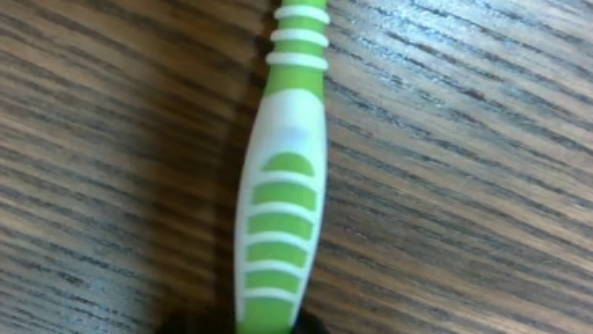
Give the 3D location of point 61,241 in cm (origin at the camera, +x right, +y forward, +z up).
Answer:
(-4.3, 9.4, -1.4)

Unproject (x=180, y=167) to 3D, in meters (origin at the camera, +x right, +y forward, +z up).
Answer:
(-0.021, 0.091, 0.000)

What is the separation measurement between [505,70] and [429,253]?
0.034 meters

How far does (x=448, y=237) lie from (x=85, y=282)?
6.7 cm

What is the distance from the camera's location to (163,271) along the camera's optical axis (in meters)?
0.096

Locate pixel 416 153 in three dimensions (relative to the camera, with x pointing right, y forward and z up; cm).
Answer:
(2.0, 9.3, 0.2)

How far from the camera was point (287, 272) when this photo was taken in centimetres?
8.4

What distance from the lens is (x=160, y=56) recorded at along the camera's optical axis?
87 mm

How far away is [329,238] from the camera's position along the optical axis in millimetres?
96

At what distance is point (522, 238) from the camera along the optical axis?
0.097 metres

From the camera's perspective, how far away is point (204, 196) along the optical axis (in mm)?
93

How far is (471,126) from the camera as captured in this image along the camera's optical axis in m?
0.092

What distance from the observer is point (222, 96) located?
8.9 cm

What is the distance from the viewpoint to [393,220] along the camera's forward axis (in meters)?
0.096

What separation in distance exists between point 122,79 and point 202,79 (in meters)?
0.014

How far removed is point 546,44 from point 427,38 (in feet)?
0.064

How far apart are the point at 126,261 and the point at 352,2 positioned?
0.060m

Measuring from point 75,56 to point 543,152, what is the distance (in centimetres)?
8.2
